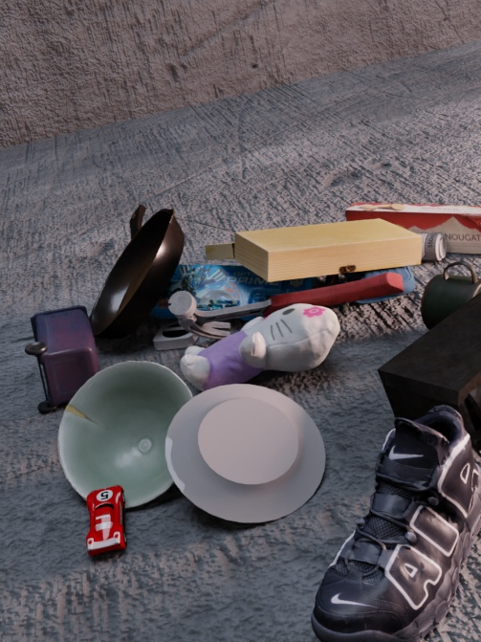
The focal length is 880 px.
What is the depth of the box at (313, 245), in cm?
133.4
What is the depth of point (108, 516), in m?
0.904
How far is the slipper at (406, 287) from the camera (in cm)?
131.7
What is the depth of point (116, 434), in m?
0.979
